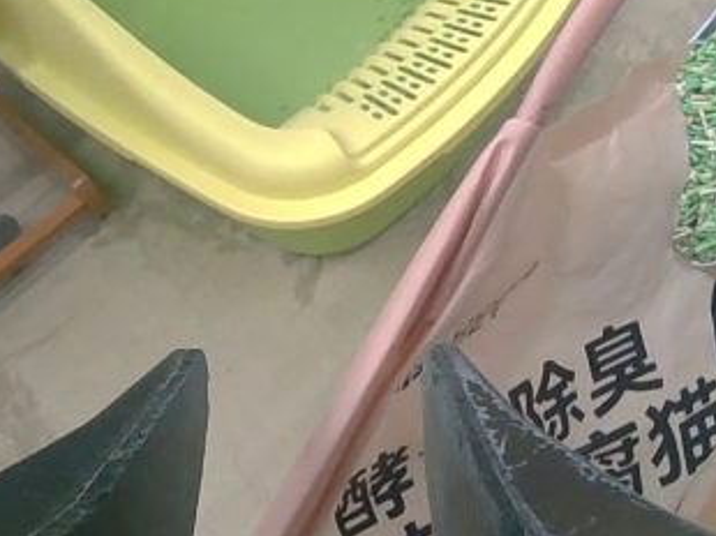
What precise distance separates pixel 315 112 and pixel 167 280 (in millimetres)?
142

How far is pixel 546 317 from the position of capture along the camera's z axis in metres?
0.224

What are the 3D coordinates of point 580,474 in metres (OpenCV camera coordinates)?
(0.023, 0.021, 0.094)

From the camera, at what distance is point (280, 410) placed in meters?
0.470

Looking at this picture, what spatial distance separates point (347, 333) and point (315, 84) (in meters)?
0.183

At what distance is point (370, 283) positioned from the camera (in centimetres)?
50.2

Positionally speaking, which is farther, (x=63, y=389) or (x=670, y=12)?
(x=670, y=12)

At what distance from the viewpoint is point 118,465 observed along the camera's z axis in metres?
0.095

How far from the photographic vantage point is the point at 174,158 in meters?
0.460

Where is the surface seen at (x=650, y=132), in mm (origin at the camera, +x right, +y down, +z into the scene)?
(73, -34, 221)

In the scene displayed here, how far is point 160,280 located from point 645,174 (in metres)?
0.357

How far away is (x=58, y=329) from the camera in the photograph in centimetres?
51.9

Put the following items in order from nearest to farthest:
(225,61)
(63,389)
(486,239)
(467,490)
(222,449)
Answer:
1. (467,490)
2. (486,239)
3. (222,449)
4. (63,389)
5. (225,61)

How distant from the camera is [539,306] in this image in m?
0.221

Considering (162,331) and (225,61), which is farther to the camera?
(225,61)

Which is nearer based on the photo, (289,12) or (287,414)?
(287,414)

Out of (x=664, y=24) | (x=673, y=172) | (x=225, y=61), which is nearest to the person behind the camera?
(x=673, y=172)

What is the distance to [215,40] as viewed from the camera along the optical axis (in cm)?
61.6

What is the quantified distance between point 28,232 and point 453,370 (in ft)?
1.441

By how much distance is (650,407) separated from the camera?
247 millimetres

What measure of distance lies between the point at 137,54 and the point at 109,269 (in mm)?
145

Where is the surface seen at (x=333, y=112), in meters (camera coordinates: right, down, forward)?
(-0.012, -0.079, 0.451)

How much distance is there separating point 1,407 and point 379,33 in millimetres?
330
